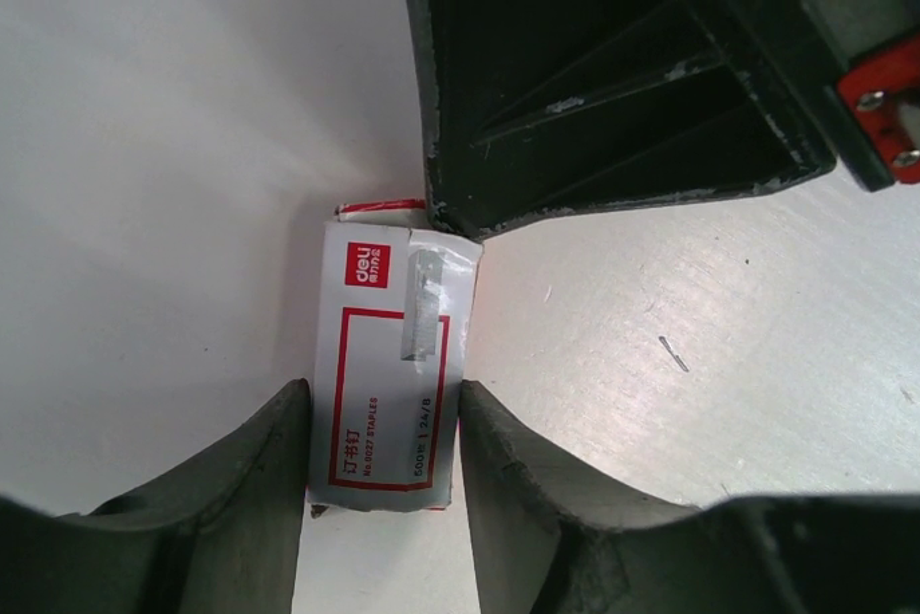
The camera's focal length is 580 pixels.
(1) Robot, how far are your fingertips from the box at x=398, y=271?
Solution: 1.3 inches
